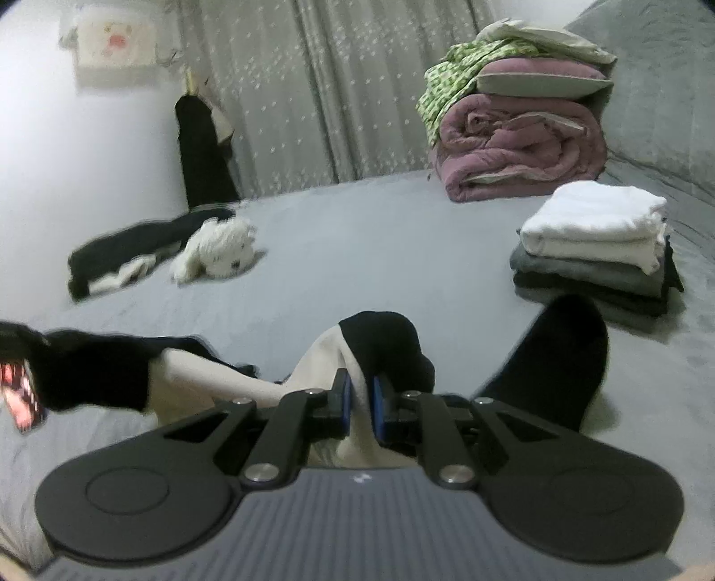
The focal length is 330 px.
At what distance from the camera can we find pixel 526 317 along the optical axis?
0.347 m

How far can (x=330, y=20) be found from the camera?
5.645 feet

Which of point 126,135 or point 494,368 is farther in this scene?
point 126,135

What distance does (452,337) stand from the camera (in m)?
0.347

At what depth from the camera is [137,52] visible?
59.52 inches

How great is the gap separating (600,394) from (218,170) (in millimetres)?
2720

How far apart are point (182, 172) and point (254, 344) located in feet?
7.982

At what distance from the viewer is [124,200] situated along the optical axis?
5.658 ft

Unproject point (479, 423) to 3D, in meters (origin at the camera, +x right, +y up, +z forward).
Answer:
(0.030, -0.032, 0.076)

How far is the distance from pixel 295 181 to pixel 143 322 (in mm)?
2060

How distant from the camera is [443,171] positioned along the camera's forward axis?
2.820 feet

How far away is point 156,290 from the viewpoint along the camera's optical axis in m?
0.689

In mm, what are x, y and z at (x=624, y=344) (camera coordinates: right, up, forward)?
(268, -49, 258)

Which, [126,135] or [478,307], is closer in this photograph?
[478,307]

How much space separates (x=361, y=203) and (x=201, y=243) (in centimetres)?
52.4

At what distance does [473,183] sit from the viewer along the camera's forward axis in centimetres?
80.3

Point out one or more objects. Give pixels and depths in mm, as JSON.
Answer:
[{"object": "black sleeve", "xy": [554, 357], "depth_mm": 202}]

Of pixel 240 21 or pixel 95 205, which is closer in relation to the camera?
pixel 95 205
